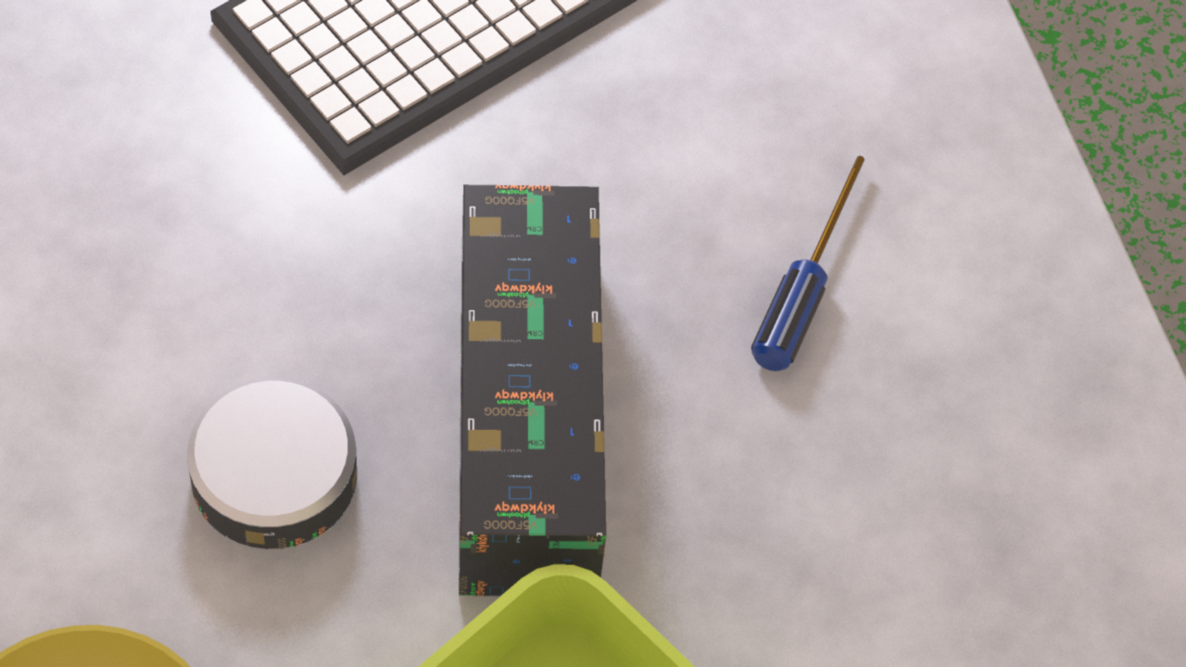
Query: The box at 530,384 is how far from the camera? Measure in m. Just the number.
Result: 1.34
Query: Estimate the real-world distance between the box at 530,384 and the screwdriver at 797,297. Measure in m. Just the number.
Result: 0.17
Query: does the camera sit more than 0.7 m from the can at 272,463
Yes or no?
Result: yes
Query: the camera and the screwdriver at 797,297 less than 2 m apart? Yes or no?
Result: yes
